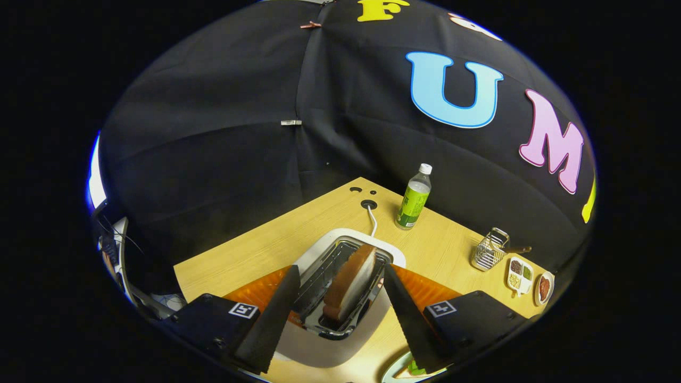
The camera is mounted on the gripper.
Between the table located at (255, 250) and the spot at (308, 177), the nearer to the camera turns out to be the table located at (255, 250).
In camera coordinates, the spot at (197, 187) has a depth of 468 mm.
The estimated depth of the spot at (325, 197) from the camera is 601 mm.
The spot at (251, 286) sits 95 mm from the camera.
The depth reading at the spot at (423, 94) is 437 mm.
